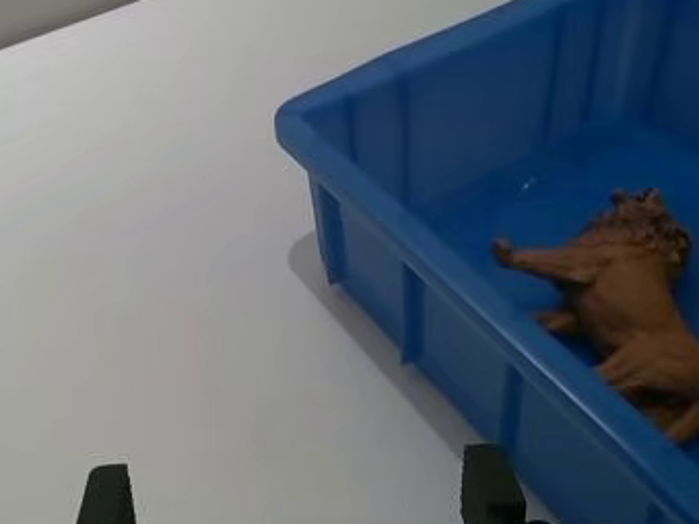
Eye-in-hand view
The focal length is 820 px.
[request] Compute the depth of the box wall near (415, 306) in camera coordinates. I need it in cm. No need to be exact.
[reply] 25 cm
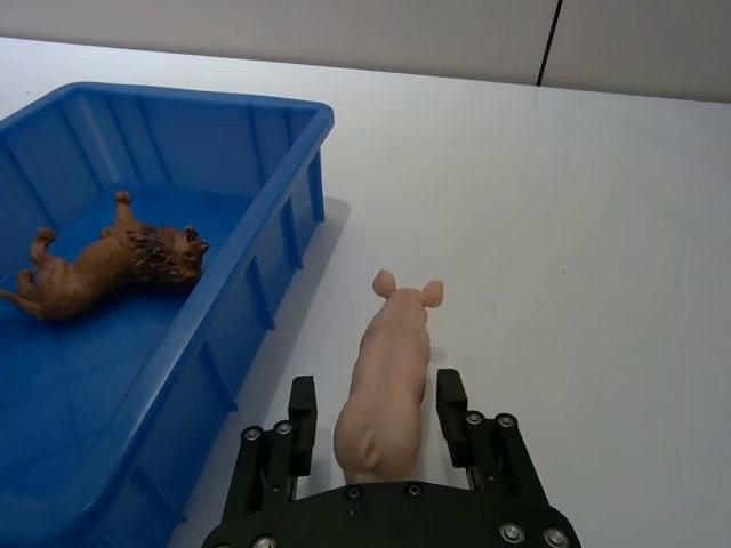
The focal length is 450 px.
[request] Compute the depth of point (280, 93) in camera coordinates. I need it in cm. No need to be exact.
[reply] 45 cm
